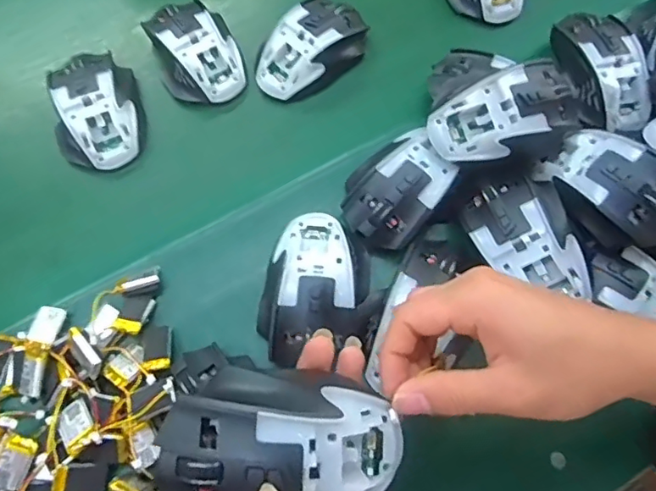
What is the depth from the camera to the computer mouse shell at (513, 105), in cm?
40.2
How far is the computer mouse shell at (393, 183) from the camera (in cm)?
41.3
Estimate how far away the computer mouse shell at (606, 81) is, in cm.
45.7
